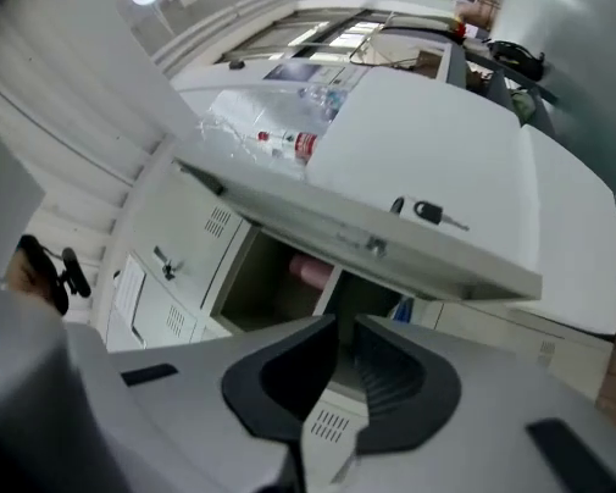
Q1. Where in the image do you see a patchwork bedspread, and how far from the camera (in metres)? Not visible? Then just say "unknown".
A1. unknown

